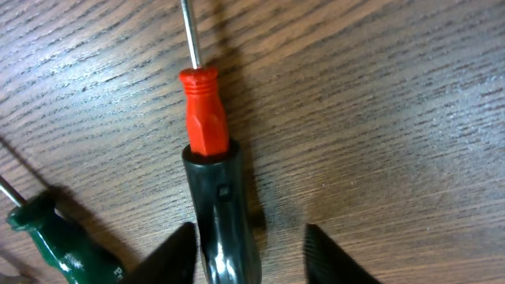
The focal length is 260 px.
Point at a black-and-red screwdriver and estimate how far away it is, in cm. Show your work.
Position in the image: (213, 154)
Endpoints: (184, 148), (232, 139)
Span in pixels = √((232 − 184)² + (148 − 139)²) = 49 px
Real span ≈ 1.4 cm
Depth = focal length × real span / span in pixels = 260 × 1.4 / 49 = 7.4 cm
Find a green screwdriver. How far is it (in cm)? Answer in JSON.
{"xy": [88, 265], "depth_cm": 11.1}
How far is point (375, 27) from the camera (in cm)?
6.7
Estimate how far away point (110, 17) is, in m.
0.07
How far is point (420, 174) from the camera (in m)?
0.09
